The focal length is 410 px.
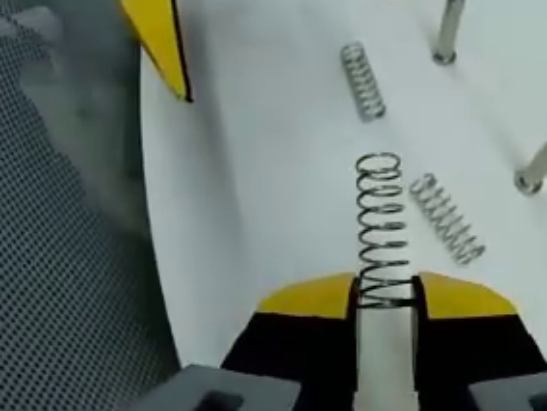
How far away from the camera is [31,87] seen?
22.9 cm

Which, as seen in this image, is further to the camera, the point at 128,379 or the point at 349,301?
the point at 128,379

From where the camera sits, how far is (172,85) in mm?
144

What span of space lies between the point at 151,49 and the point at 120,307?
160 millimetres

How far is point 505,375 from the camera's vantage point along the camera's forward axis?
0.062 metres

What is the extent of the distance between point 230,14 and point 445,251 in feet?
0.757

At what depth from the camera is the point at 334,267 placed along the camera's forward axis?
0.207 metres

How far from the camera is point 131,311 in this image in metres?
0.241

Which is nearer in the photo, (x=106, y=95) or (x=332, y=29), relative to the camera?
(x=332, y=29)

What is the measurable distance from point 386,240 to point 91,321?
0.172 meters

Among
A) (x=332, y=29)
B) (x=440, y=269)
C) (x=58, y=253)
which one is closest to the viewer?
(x=440, y=269)

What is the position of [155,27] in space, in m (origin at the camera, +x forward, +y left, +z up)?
(0.140, 0.048, 0.063)

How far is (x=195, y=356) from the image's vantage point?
0.675 feet

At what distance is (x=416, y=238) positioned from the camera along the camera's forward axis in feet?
0.664

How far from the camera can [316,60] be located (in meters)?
0.257

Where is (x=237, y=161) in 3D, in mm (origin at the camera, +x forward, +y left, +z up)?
(241, 21, 25)

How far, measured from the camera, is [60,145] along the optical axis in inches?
9.53

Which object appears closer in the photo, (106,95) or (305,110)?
(305,110)

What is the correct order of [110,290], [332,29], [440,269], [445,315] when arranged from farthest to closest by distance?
[332,29], [110,290], [440,269], [445,315]

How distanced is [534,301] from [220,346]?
16.0 centimetres

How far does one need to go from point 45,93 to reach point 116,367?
17.4 centimetres

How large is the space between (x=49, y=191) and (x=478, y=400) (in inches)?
9.34

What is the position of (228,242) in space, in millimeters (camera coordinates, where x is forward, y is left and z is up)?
(224, 25, -21)
